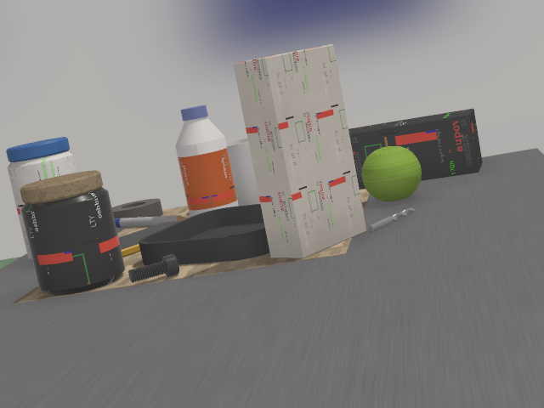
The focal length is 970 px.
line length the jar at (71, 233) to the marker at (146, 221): 12.2 in
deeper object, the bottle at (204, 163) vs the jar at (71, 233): the bottle
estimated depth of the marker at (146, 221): 45.3 in
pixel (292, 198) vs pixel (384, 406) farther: pixel (292, 198)
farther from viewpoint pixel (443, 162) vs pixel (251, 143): pixel (443, 162)
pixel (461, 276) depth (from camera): 26.3 in
